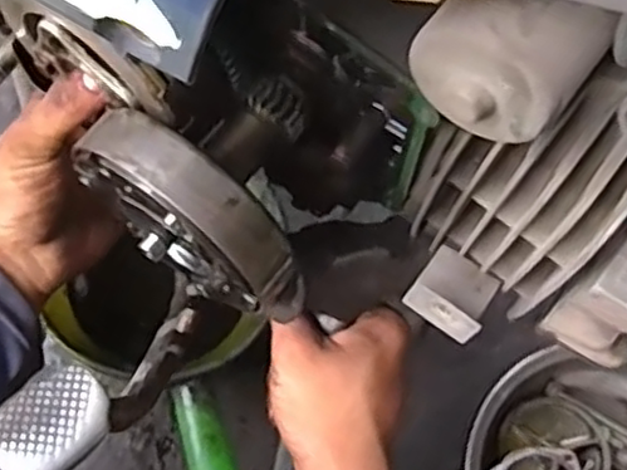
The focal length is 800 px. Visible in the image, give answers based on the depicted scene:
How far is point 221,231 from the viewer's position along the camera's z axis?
30.7cm

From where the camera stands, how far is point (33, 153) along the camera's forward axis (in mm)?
362

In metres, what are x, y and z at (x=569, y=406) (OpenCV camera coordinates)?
(0.187, 0.129, 0.653)

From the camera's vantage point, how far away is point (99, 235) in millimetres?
406

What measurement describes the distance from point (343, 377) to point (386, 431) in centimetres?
3.6

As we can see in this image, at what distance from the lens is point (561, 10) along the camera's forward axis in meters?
0.249

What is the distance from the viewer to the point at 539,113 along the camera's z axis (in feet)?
0.844

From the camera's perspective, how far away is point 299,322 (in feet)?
1.340

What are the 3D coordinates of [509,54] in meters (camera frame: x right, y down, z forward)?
(0.055, -0.053, 0.245)

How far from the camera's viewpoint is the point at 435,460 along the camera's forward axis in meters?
0.630

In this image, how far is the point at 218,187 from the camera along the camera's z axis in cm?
30.2

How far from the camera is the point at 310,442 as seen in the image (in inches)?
15.58

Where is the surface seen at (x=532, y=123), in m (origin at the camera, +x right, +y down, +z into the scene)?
(0.065, -0.035, 0.262)
